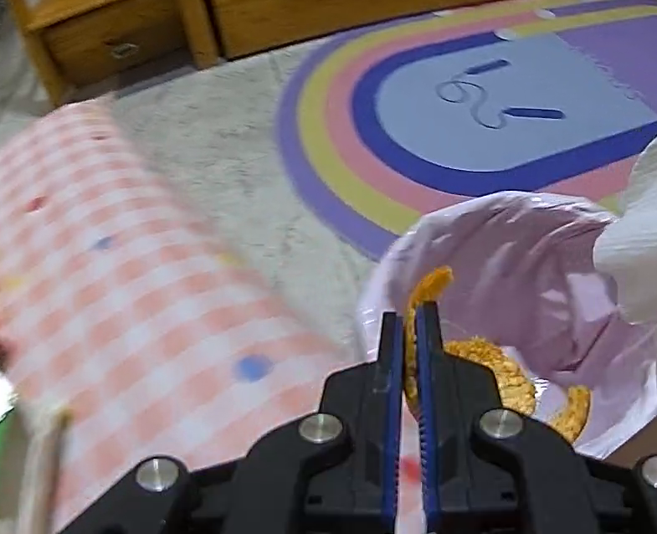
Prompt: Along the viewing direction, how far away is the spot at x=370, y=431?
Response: The spot at x=370, y=431 appears at a camera distance of 85 mm.

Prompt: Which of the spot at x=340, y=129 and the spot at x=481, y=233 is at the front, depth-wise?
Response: Of the spot at x=340, y=129 and the spot at x=481, y=233, the camera is closer to the spot at x=481, y=233.

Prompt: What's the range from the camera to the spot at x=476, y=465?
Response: Relative to the camera, the spot at x=476, y=465 sits at a depth of 75 mm.

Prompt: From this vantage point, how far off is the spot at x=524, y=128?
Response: The camera is separated from the spot at x=524, y=128 by 929 mm.

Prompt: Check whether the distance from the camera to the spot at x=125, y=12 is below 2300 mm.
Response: yes

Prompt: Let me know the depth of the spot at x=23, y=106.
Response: From the lens, the spot at x=23, y=106 is about 1370 mm away.

